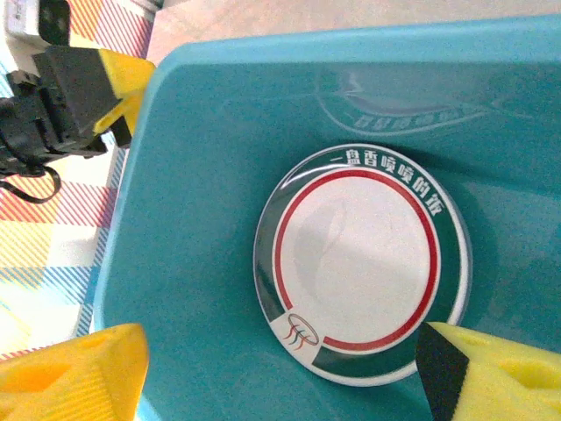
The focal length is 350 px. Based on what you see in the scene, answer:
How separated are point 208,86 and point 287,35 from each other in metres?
0.08

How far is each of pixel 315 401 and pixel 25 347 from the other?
0.69 meters

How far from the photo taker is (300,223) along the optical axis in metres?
0.31

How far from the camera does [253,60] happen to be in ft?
0.57

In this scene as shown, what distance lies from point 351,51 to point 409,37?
0.077ft

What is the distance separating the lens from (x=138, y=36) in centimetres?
68.5

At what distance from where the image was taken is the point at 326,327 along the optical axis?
28.1 centimetres

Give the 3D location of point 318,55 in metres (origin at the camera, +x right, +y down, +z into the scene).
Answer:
(0.018, -0.068, 0.149)

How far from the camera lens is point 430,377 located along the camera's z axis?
0.282 feet

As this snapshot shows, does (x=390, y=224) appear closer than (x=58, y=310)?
Yes

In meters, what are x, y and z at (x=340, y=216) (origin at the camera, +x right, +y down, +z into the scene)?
(0.053, 0.004, 0.285)

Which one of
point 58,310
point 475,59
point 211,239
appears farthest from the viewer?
point 58,310

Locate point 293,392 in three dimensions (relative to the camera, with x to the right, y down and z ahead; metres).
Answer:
(0.013, 0.138, 0.262)

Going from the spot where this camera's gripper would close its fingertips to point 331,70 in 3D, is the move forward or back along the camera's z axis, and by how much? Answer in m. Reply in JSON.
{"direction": "forward", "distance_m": 0.060}

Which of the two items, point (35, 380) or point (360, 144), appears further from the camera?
point (360, 144)

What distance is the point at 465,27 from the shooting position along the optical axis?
0.11 m

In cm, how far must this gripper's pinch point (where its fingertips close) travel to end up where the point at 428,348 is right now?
3.8

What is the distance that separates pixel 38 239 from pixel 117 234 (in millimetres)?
537

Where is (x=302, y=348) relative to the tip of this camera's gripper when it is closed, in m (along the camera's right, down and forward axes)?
(0.021, 0.080, 0.195)

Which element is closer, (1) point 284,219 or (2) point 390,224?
(2) point 390,224

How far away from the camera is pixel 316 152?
0.30 metres

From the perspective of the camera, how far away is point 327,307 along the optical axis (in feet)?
0.93

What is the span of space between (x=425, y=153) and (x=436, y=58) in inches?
5.12

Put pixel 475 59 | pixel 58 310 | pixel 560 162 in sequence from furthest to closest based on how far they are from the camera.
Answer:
pixel 58 310, pixel 560 162, pixel 475 59

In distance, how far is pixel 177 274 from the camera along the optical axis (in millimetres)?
275

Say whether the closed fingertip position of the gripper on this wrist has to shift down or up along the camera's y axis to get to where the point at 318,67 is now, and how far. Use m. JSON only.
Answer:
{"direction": "up", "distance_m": 0.100}

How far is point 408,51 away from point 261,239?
8.98 inches
